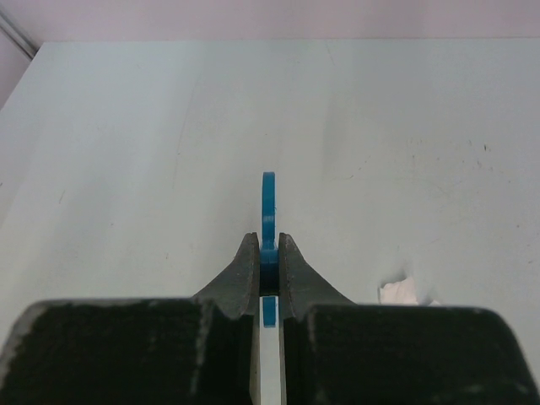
So how far away from us is the surface at (x=521, y=30) in this picture? Answer: Looks like 22.4 inches.
So how far away from us is the surface at (x=452, y=24) in this picture? Answer: Looks like 22.8 inches.
So how far away from us is the surface at (x=18, y=70) in this picture? Answer: Looks like 31.2 inches.
So how far away from us is the surface at (x=282, y=86) in this picture? Answer: Looks like 24.0 inches.
So how far away from us is the surface at (x=431, y=23) in this picture? Answer: Looks like 23.0 inches.
